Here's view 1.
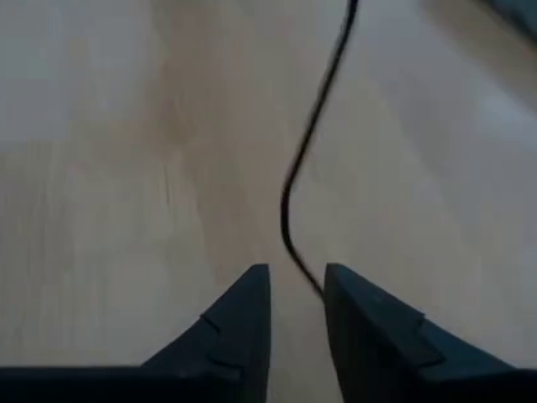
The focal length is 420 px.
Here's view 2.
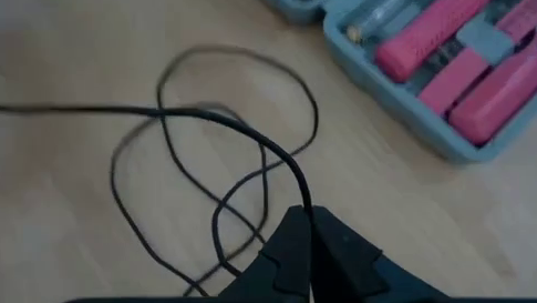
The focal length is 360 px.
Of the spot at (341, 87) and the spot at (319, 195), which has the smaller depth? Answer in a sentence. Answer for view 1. From the camera's viewpoint, the closer of the spot at (341, 87) and the spot at (319, 195) is the spot at (319, 195).
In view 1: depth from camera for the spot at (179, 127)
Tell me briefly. The depth of the spot at (179, 127) is 168 millimeters.
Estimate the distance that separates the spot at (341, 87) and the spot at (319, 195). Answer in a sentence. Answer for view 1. The spot at (341, 87) and the spot at (319, 195) are 59 millimeters apart.
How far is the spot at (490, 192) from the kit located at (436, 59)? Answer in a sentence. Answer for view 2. The spot at (490, 192) and the kit located at (436, 59) are 83 millimeters apart.
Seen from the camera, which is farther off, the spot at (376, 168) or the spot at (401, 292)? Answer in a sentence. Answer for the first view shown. Comparing the spot at (376, 168) with the spot at (401, 292), the object at greater depth is the spot at (376, 168).
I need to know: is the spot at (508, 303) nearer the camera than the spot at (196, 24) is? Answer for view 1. yes
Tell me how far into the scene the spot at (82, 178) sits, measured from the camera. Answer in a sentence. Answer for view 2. By my estimate, the spot at (82, 178) is 209 millimeters from the camera.
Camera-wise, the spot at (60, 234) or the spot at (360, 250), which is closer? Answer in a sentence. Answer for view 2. Between the spot at (60, 234) and the spot at (360, 250), the one more in the foreground is the spot at (360, 250).
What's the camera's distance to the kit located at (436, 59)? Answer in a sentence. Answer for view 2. The kit located at (436, 59) has a depth from the camera of 211 millimeters.
